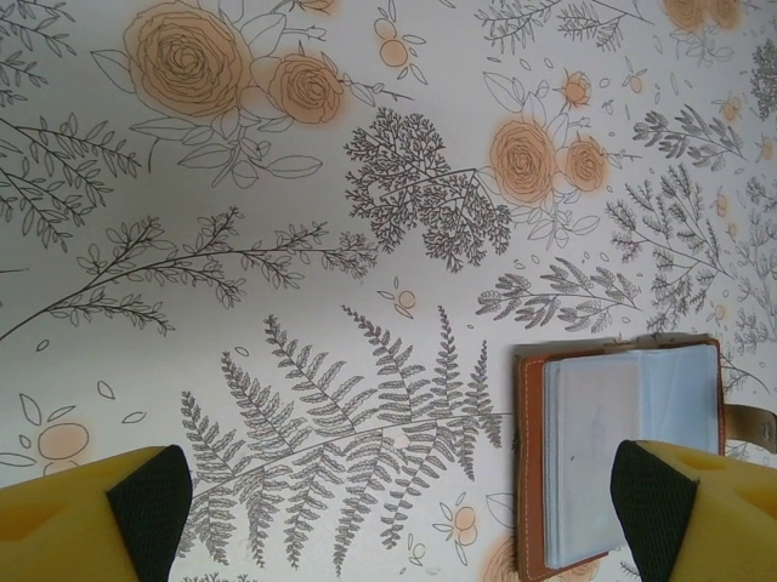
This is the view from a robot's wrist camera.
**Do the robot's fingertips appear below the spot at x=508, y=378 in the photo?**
Yes.

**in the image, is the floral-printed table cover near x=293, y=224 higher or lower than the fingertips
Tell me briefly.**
In the image, the floral-printed table cover near x=293, y=224 appears higher than the fingertips.

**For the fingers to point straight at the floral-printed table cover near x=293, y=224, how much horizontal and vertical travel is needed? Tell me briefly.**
Shift 1.5 inches to the left and 0.7 inches up.

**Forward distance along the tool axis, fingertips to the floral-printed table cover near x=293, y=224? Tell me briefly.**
The floral-printed table cover near x=293, y=224: 3.9 inches.

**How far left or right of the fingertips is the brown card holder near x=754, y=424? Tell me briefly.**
Maybe 8.1 inches to the right.

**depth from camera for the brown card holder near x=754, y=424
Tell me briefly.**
The brown card holder near x=754, y=424 sits about 10.6 inches away.

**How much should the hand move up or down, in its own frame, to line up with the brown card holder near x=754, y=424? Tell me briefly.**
The gripper should go 4.6 inches down.

